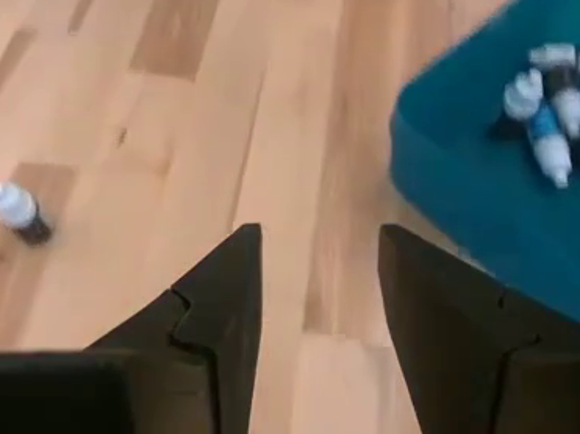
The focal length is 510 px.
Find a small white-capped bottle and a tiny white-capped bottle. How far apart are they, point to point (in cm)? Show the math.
Small white-capped bottle: pixel (522, 92), depth ≈ 27.1 cm
Tiny white-capped bottle: pixel (549, 145), depth ≈ 28.1 cm
Gap across the image ≈ 3.4 cm
Depth gap = 28.1 - 27.1 = 1.0 cm
Distance = sqrt(gap across the image^2 + depth gap^2) = sqrt(3.4^2 + 1.0^2) = 3.5 cm
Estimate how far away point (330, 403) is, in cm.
23.4
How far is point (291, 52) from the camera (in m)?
0.341
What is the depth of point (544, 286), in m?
0.224
